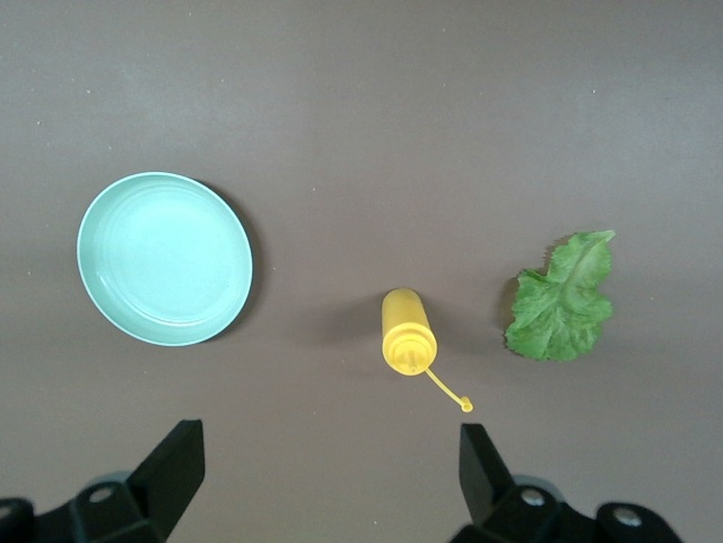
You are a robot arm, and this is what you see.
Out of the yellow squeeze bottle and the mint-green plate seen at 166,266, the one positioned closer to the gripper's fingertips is the yellow squeeze bottle.
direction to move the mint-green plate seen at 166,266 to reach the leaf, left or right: right
